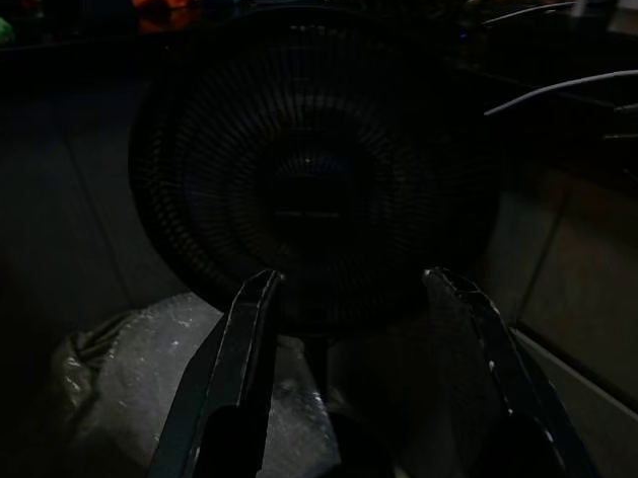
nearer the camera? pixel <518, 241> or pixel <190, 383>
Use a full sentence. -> Of pixel <518, 241> and pixel <190, 383>, the camera is closer to pixel <190, 383>.
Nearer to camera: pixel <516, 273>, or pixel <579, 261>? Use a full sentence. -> When pixel <516, 273> and pixel <579, 261> are compared by distance to the camera, the closer is pixel <579, 261>.
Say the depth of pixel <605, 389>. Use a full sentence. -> Looking through the camera, pixel <605, 389> is about 37.4 cm away.
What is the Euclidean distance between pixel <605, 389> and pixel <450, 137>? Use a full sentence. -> A string stretched from pixel <605, 389> to pixel <450, 137> would measure 27.2 cm.
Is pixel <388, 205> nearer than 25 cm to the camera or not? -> no
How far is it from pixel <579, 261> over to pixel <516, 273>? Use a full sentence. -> The segment joining pixel <579, 261> and pixel <516, 273> has a length of 6.6 cm.
